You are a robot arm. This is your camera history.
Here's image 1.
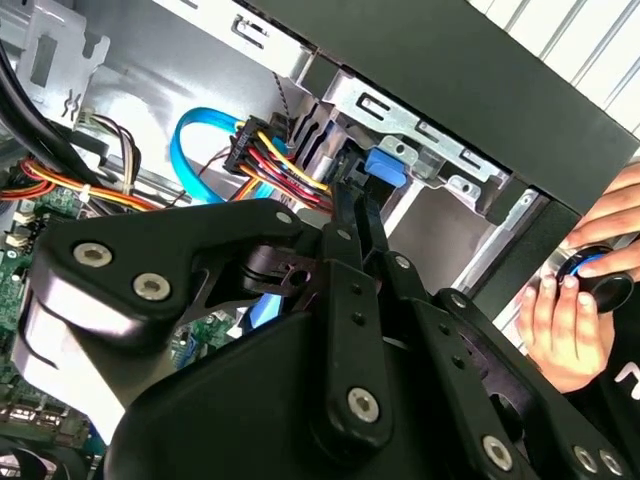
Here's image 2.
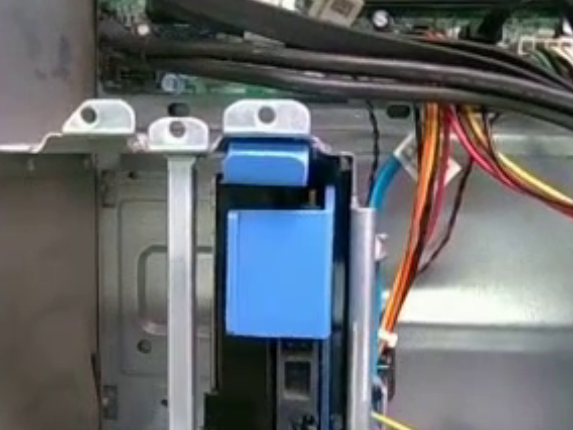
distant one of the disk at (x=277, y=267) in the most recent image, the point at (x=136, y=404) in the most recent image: the point at (x=136, y=404) in the most recent image
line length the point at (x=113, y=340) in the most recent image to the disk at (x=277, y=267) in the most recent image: 180 mm
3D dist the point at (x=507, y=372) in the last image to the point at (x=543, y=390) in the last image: 16 mm
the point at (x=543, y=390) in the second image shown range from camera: 319 mm
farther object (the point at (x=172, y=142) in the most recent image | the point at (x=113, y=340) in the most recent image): the point at (x=113, y=340) in the most recent image
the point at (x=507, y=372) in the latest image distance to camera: 320 mm
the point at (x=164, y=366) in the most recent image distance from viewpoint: 324 mm
